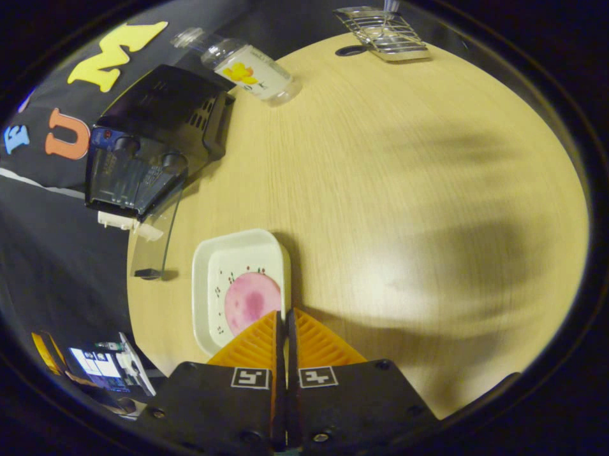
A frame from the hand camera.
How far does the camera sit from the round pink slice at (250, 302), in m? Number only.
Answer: 0.164
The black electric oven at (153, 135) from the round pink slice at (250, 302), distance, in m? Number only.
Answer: 0.249
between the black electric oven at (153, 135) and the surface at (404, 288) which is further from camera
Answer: black electric oven at (153, 135)
